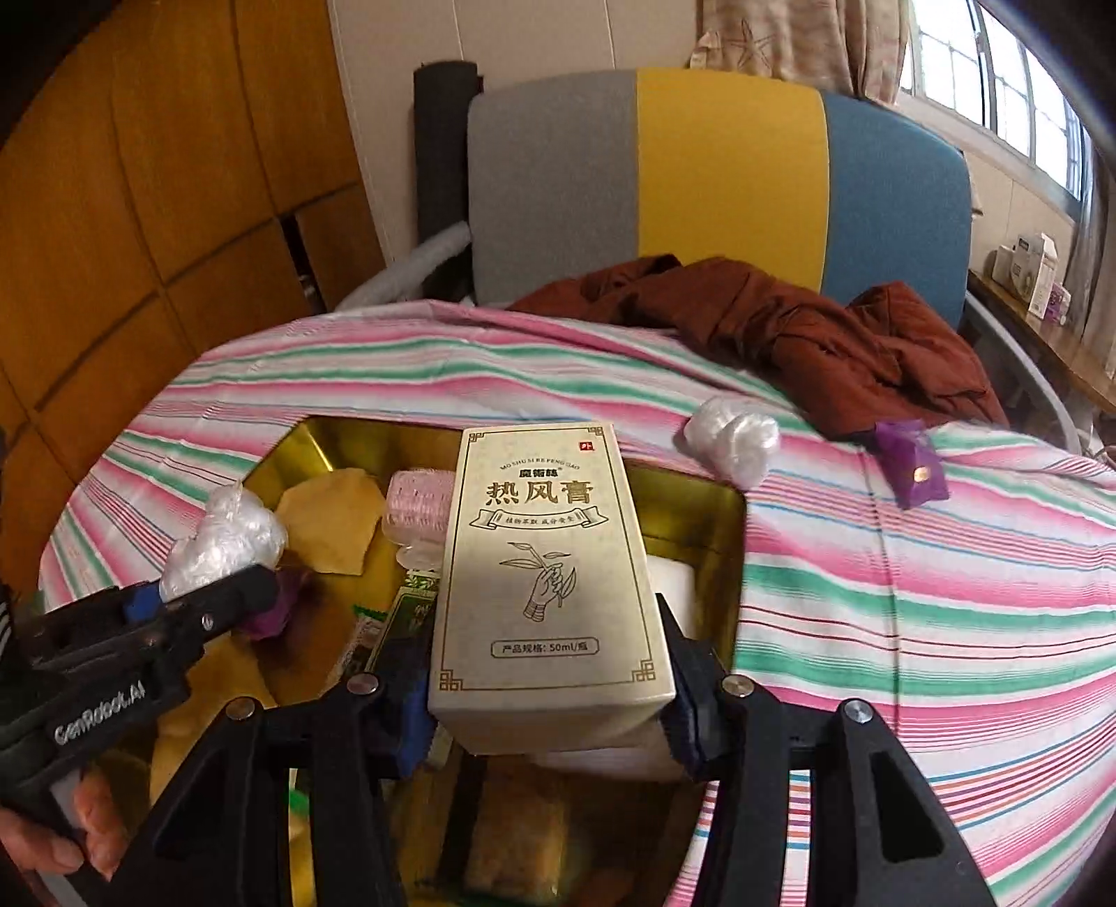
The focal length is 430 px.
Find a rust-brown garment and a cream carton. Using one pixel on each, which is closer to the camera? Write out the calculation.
Rust-brown garment: at (862, 363), depth ~ 26.1 cm
Cream carton: at (548, 653), depth ~ 8.6 cm
Compare the depths: 8.6 < 26.1
Closer: cream carton
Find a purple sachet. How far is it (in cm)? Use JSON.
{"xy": [905, 451], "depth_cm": 21.5}
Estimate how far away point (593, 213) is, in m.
0.724
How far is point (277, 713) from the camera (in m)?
0.067
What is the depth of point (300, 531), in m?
0.210
